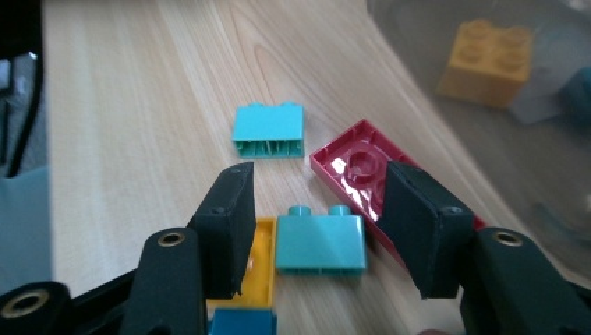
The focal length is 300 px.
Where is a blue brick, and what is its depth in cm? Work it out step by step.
Position in the image: (268, 137)
Endpoints: (234, 129), (303, 129)
Apparent span = 303 - 234 = 69 px
Physical span ~ 3.1 cm
Distance = focal length * physical span / apparent span = 300 * 3.1 / 69 = 13.5 cm
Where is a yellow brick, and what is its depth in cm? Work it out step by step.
Position in the image: (489, 64)
Endpoints: (478, 102), (496, 27)
Apparent span = sqrt((496 - 478)**2 + (102 - 27)**2) = 77 px
Physical span ~ 3.6 cm
Distance = focal length * physical span / apparent span = 300 * 3.6 / 77 = 14.0 cm
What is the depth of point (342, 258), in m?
0.103
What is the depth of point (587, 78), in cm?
13.8
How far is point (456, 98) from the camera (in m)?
0.147
